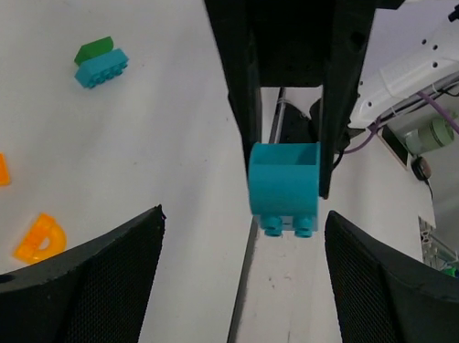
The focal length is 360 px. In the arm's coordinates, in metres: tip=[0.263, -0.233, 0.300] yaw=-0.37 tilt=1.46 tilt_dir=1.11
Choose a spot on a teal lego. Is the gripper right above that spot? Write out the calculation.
Teal lego: at (284, 170)
Where the gripper would land: (66, 311)
Offset right in the picture: about 0.016 m
Offset up in the picture: about 0.023 m
Picture right, in the arm's axes = (cos(yaw), sin(yaw)) = (cos(-0.37), sin(-0.37)) = (0.932, -0.362)
Picture up, in the arm's axes = (-sin(yaw), cos(yaw)) = (0.362, 0.932)
Move = offset right * picture right + offset up * picture up = 0.016 * (0.932, -0.362) + 0.023 * (0.362, 0.932) = (0.023, 0.016) m
Target = tip + move = (0.263, -0.233) + (0.023, 0.016) = (0.286, -0.217) m
Distance to move = sqrt(0.023^2 + 0.016^2) = 0.028 m
Lined up (within 0.02 m)? 0.028 >= 0.02, so no
